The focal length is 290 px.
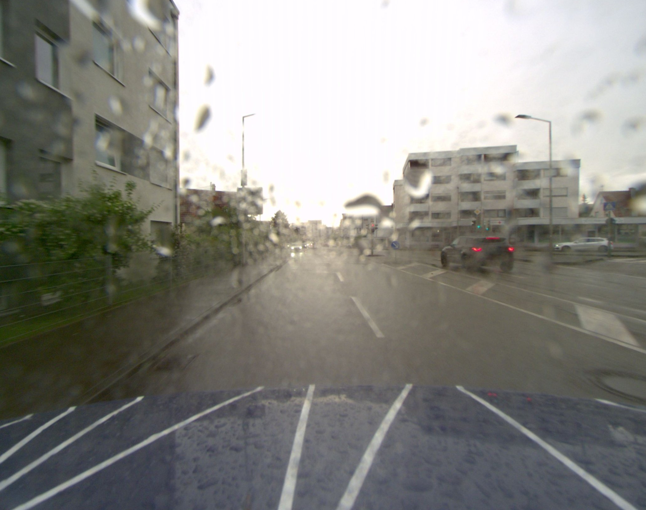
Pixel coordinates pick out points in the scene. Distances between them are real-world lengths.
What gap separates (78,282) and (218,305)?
9.23ft

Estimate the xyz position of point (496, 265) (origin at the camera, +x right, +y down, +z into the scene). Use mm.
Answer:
(7079, 427, 12029)

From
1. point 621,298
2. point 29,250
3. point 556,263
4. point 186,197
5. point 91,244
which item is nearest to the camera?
point 29,250

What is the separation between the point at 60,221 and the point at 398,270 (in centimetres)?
1295

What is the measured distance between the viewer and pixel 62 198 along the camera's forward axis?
6.13 metres

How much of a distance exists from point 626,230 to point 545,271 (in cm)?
3386

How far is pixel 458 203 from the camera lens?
4494cm

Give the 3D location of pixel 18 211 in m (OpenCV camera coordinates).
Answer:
(-5.55, -0.79, 4.98)

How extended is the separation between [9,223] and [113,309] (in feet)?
8.15

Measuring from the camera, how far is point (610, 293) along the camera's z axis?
8573 mm

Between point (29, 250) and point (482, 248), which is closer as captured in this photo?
point (29, 250)

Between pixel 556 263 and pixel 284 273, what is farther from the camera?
pixel 556 263

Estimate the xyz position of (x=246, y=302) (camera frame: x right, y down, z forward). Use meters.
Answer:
(-2.09, 1.29, 7.82)

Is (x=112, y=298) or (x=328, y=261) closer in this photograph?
(x=112, y=298)

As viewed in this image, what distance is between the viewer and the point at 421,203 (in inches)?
1807

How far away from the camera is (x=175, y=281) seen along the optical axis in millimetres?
9475

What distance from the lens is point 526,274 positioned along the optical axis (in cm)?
1290

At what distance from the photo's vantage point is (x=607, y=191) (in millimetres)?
56163

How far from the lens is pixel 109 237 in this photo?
614 cm

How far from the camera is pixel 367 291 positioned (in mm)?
9121

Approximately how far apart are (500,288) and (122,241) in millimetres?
10951

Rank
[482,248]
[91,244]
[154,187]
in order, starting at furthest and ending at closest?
[482,248] → [154,187] → [91,244]

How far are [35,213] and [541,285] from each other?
44.5 ft
